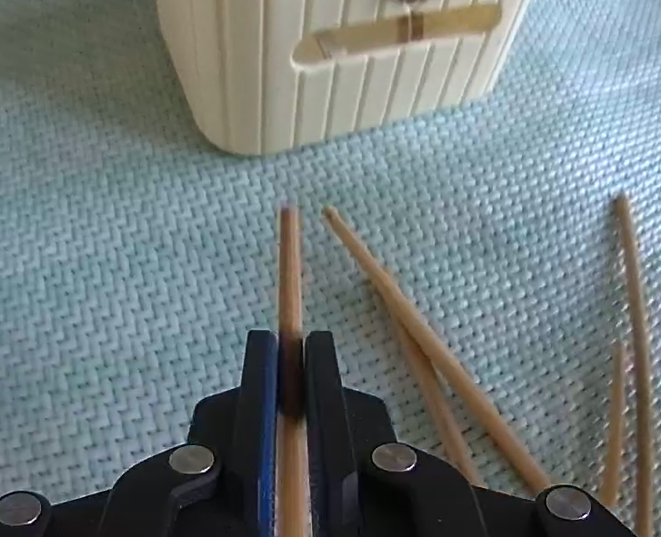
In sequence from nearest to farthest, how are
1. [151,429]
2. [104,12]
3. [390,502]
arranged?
[390,502] → [151,429] → [104,12]

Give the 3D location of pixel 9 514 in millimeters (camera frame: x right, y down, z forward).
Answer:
(-44, 36, 65)

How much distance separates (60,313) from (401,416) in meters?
0.14

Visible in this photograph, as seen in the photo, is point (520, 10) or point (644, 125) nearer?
point (520, 10)

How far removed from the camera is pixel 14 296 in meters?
0.20

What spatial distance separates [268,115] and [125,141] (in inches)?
2.86

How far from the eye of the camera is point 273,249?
227 millimetres

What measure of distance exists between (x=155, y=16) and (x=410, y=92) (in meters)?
0.15

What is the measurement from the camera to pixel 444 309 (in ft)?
0.73

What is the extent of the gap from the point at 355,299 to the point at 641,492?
0.15m

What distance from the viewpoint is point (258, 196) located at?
0.24 meters

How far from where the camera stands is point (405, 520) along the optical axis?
7.4cm

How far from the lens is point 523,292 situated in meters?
0.23

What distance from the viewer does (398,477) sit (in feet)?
0.26

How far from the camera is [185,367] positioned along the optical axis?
7.89 inches

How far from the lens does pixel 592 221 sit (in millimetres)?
252

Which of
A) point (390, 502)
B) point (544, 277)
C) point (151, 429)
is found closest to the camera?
point (390, 502)

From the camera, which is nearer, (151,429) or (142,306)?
(151,429)

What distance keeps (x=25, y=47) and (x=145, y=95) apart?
0.09 m

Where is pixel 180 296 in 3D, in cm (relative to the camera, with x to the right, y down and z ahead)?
(-5.8, 1.2, 21.3)

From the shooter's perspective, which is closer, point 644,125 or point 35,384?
point 35,384

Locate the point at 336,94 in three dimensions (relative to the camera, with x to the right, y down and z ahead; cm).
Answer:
(0.3, -7.2, 22.6)

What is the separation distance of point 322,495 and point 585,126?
267mm
